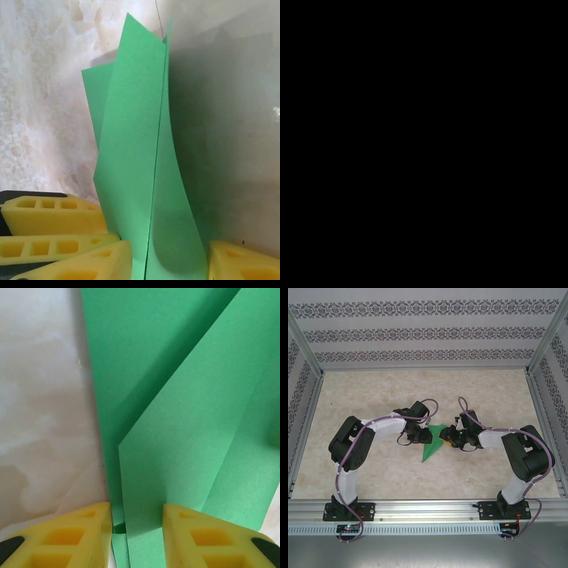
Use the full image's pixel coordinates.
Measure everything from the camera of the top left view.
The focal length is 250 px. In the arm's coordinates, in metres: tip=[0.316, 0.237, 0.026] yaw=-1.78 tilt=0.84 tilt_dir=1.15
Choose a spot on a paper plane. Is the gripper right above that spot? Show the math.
Paper plane: at (136, 160)
Going straight down, the gripper lands at: (179, 246)
Gap right in the image ≈ -0.022 m
Gap up in the image ≈ 0.030 m
Image right, in the arm's axes = (cos(yaw), sin(yaw)) = (cos(-1.78), sin(-1.78)) = (-0.208, -0.978)
Image up, in the arm's axes = (-sin(yaw), cos(yaw)) = (0.978, -0.208)
Move = gap right * image right + gap up * image up = -0.022 * (-0.208, -0.978) + 0.030 * (0.978, -0.208) = (0.034, 0.015) m
Target = tip + move = (0.316, 0.237) + (0.034, 0.015) = (0.350, 0.252) m
Distance to move = sqrt(0.034^2 + 0.015^2) = 0.037 m
Lined up (within 0.02 m)? 0.037 >= 0.02, so no
